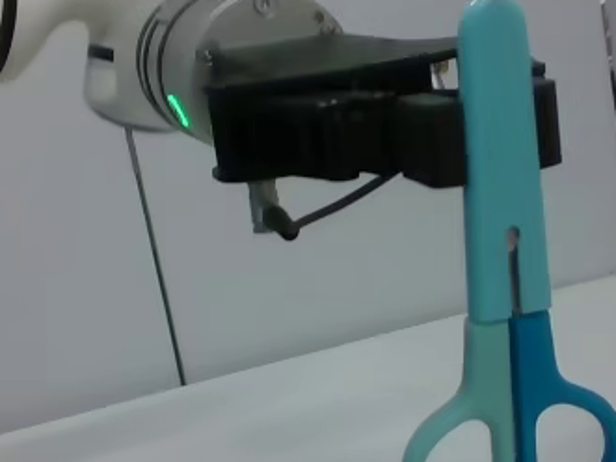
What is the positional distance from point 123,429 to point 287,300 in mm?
176

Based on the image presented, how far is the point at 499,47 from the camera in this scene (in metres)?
0.306

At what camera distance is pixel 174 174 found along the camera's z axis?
2.859ft

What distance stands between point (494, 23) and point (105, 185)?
0.595m

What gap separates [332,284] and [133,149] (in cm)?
19.1

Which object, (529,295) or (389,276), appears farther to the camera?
(389,276)

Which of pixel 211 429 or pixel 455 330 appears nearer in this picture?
pixel 211 429

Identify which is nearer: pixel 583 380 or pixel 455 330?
pixel 583 380

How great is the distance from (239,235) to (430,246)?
0.160m

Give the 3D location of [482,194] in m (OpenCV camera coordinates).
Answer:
(0.049, -0.010, 0.316)

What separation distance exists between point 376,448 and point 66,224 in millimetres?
323

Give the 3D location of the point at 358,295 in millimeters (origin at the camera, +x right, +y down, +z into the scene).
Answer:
(41, 53, 918)

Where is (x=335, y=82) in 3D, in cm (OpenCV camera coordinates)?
(0.9, -4.6, 34.9)

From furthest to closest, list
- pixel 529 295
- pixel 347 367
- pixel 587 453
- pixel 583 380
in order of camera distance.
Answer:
pixel 347 367
pixel 583 380
pixel 587 453
pixel 529 295

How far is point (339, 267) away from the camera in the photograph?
910 millimetres

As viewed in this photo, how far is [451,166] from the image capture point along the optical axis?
316mm

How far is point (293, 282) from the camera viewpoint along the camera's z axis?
90.4 centimetres

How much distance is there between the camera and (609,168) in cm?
95.2

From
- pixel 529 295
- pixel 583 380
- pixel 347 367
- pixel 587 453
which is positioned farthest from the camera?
pixel 347 367

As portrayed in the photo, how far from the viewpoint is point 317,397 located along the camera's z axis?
0.782 m

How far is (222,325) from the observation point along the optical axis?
2.944 ft

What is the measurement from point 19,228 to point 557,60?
0.449 meters

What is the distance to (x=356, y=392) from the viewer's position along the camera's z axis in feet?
2.559
